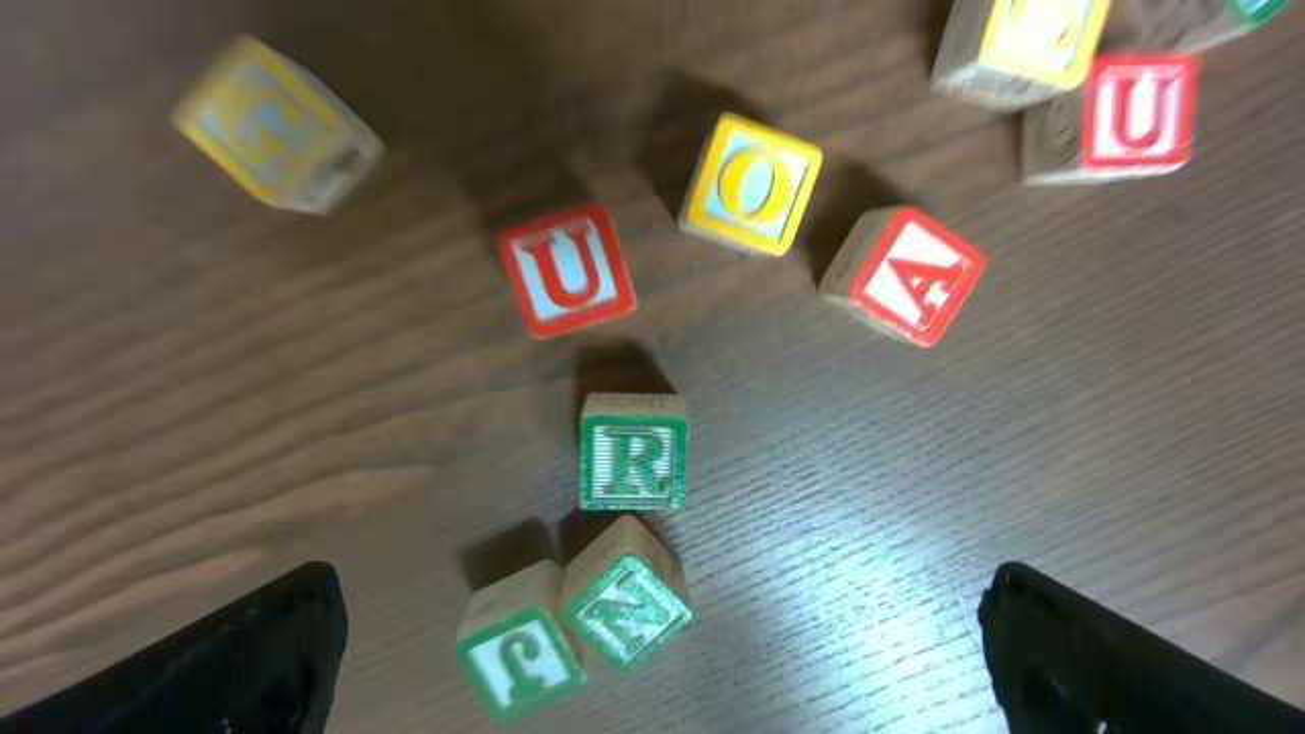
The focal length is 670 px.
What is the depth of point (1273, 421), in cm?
22.8
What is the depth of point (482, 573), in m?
0.221
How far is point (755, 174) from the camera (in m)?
0.176
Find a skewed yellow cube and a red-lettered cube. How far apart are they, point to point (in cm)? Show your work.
Skewed yellow cube: pixel (759, 166), depth ≈ 17.6 cm
Red-lettered cube: pixel (904, 274), depth ≈ 18.2 cm
Gap in the image plane ≈ 4.9 cm
Depth gap = 18.2 − 17.6 = 0.6 cm
Total distance = √(gap in the image plane² + depth gap²) = √(4.9² + 0.6²) = 4.9 cm
